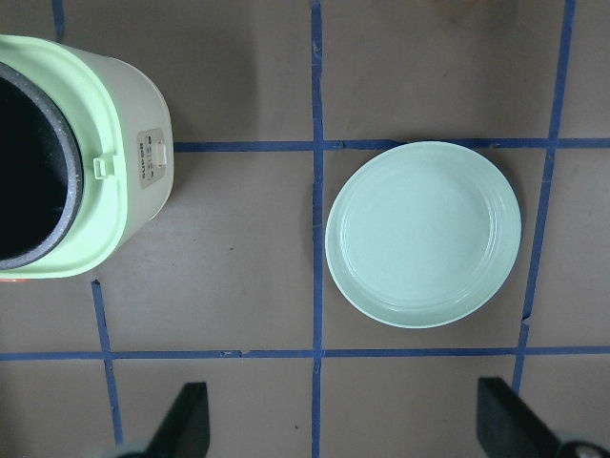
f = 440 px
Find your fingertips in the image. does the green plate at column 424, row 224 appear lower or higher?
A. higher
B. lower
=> A. higher
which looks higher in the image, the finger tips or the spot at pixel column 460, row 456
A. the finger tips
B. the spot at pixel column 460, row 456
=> A. the finger tips
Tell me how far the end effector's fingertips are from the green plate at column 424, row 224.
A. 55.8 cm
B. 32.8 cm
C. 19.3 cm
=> B. 32.8 cm
